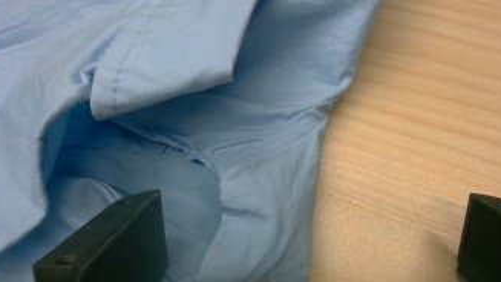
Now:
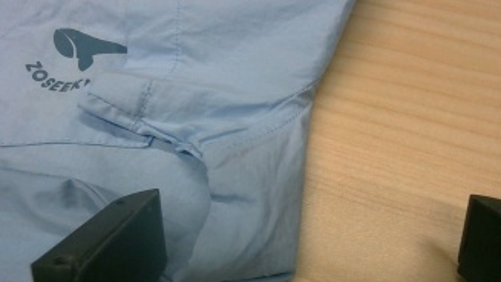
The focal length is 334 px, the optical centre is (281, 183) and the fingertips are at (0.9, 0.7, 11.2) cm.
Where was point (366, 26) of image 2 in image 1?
[390, 32]
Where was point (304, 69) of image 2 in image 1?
[325, 78]
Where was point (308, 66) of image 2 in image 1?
[331, 75]
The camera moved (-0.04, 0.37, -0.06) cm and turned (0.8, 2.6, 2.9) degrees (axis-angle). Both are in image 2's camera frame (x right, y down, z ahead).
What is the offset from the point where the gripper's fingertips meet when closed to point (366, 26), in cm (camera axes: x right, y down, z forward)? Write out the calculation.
Same point in image 1: (390, 32)
Lens distortion: small
With the camera's turn undone = (390, 32) rotated by (-0.8, -2.6, -2.9) degrees = (365, 35)
Parallax in y = 35 - 26 = 9 px, too small to triangulate
Estimated depth ~ 15.3 cm
Right of the camera = (x - centre x) * depth / focal length = (366 - 281) * 15.3 / 334 = 3.9 cm
Down from the camera = (y - centre y) * depth / focal length = (26 - 183) * 15.3 / 334 = -7.2 cm
From the fingertips = (right, down, depth) - fingertips = (3.9, -7.2, 15.3) - (0.9, 0.7, 11.2) = (3.0, -7.9, 4.1) cm
Is that point where the fingertips would close? no
